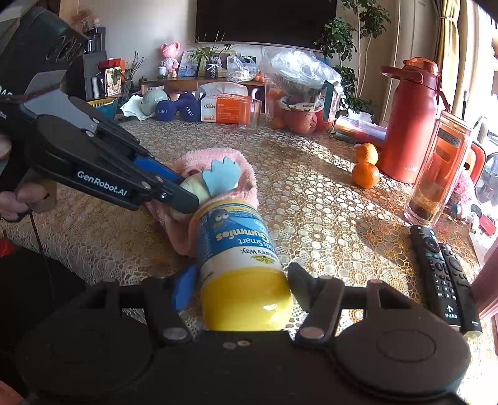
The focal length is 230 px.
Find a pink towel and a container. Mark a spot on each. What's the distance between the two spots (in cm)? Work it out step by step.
Pink towel: pixel (182, 234), depth: about 21.3 cm
Container: pixel (244, 288), depth: about 11.7 cm
Difference in the image plane: about 6.2 cm
Depth difference = 21.3 - 11.7 = 9.6 cm
Straight-line distance = sqrt(difference in the image plane^2 + depth difference^2) = sqrt(6.2^2 + 9.6^2) = 11.4 cm
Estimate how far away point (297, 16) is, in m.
1.303
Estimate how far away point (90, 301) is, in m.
0.066
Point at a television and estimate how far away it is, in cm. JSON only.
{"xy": [296, 24], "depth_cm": 135.0}
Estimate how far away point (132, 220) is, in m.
0.259
